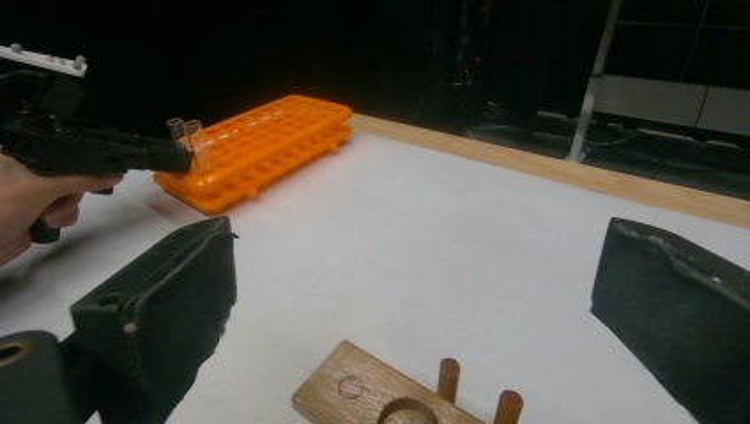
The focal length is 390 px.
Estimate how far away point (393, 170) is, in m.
0.48
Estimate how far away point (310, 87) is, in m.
1.72
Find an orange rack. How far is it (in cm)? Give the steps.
Pixel: (259, 145)
Endpoints: (167, 191), (345, 108)
Span in pixels = √((345 - 167)² + (191 - 108)²) = 196 px
Real span ≈ 24.6 cm
Distance from the camera = focal length · real span / span in pixels = 390 · 24.6 / 196 = 48.9 cm
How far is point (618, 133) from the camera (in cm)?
187.3
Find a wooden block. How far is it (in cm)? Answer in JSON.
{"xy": [354, 391], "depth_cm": 15.5}
